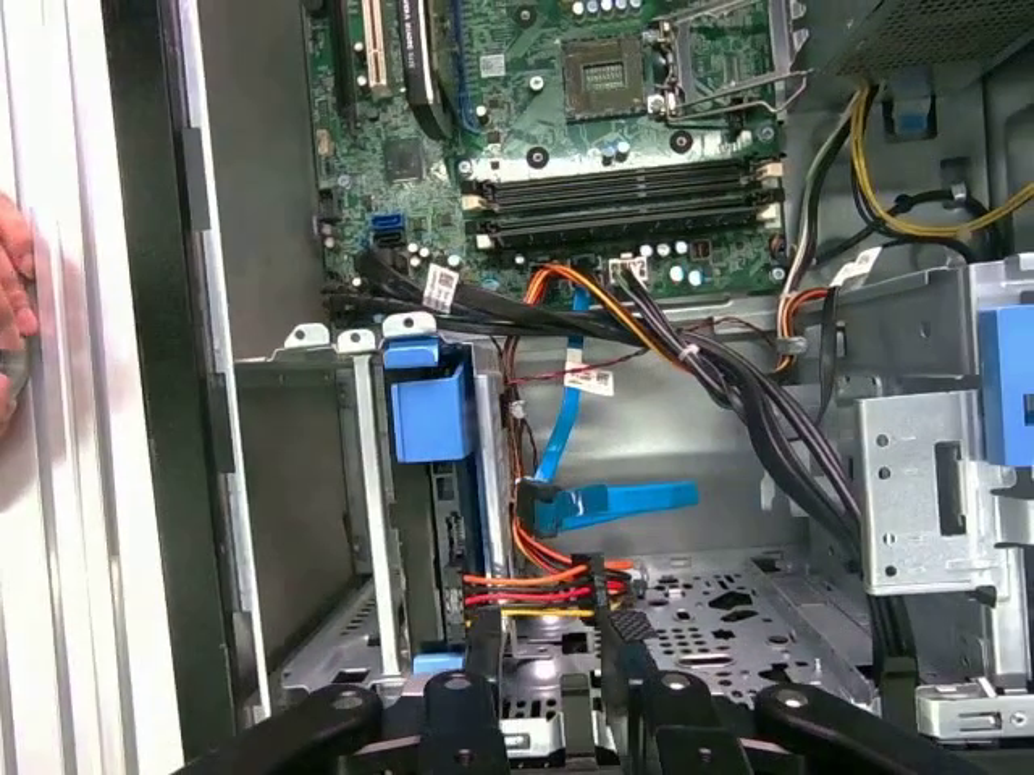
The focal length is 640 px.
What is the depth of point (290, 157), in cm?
30.9
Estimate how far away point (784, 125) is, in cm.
33.6
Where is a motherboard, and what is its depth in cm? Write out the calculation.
Position in the image: (501, 138)
Endpoints: (315, 150), (779, 150)
Apparent size = 779 - 315 = 464 px
Actual size ≈ 24.4 cm
Depth = focal length × actual size / apparent size = 640 × 24.4 / 464 = 33.7 cm
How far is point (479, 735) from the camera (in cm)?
9.6
